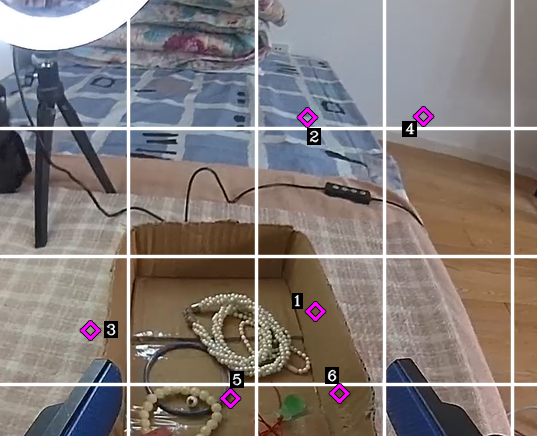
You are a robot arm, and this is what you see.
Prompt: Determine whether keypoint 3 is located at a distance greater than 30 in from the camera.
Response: no

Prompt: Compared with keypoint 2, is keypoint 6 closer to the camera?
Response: yes

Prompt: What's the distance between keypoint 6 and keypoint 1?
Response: 3.2 in

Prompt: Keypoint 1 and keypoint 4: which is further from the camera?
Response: keypoint 4

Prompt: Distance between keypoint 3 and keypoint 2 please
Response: 28.3 in

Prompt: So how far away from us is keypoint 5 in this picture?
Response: 11.8 in

